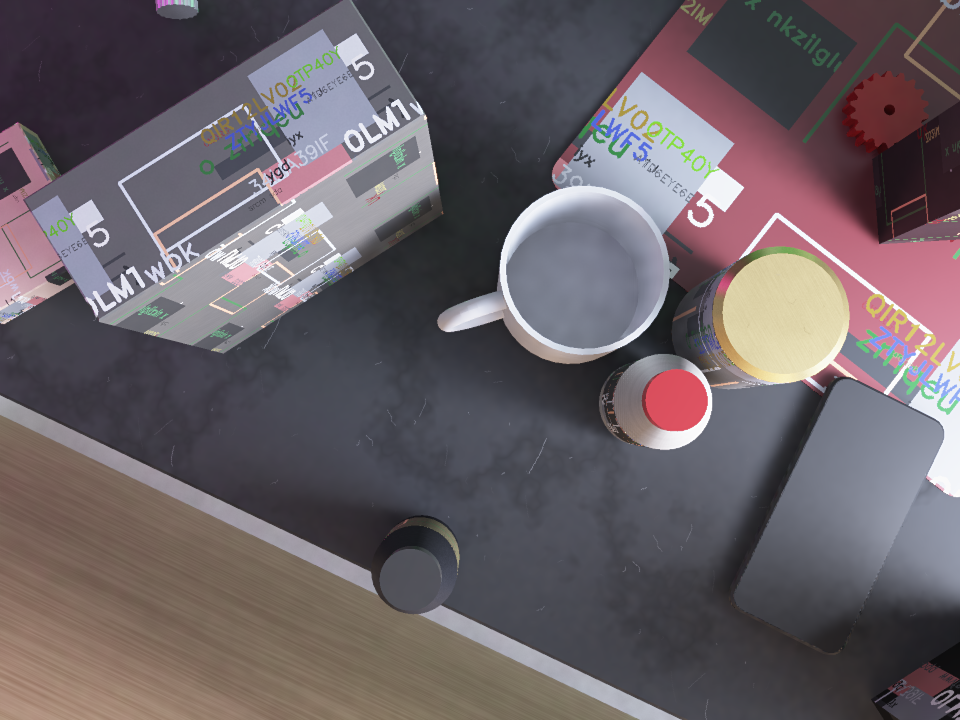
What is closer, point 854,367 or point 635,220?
point 635,220

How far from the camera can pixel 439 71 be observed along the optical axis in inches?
26.04

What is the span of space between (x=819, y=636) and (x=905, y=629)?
54 millimetres

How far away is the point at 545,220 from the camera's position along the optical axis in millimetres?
625

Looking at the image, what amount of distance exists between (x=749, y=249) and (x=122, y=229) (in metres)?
0.369

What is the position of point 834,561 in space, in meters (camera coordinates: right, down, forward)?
(0.203, 0.116, 0.636)

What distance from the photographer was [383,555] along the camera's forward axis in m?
0.564

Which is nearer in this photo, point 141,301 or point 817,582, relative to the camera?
point 141,301

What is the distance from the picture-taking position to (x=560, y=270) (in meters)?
0.649

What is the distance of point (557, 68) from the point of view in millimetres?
662

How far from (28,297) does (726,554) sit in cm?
42.8

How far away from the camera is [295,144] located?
442 mm

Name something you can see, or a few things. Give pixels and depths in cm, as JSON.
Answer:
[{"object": "mug", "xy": [574, 277], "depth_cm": 64.9}]

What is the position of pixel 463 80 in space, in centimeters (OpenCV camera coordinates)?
(-1.0, -16.7, 66.1)

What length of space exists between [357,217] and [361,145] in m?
0.096

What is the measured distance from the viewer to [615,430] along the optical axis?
615mm

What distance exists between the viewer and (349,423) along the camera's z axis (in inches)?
25.60

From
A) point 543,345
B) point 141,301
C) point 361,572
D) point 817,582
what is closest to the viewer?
point 141,301
